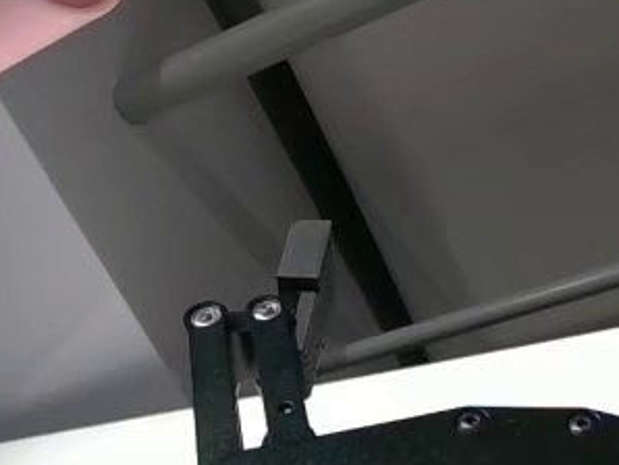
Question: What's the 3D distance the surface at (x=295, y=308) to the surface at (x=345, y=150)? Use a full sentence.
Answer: The surface at (x=295, y=308) and the surface at (x=345, y=150) sit about 89.3 cm from each other.

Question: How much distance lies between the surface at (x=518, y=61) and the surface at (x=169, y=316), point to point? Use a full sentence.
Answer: The vector from the surface at (x=518, y=61) to the surface at (x=169, y=316) has a length of 46.1 cm.

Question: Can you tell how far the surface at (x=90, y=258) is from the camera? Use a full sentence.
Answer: Looking through the camera, the surface at (x=90, y=258) is about 75.2 cm away.

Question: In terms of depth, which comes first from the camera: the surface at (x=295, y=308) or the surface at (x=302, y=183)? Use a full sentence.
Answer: For the surface at (x=295, y=308) versus the surface at (x=302, y=183), closer to the camera is the surface at (x=295, y=308).

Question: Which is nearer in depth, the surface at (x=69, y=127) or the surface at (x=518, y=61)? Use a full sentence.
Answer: Between the surface at (x=69, y=127) and the surface at (x=518, y=61), the one closer to the camera is the surface at (x=69, y=127).

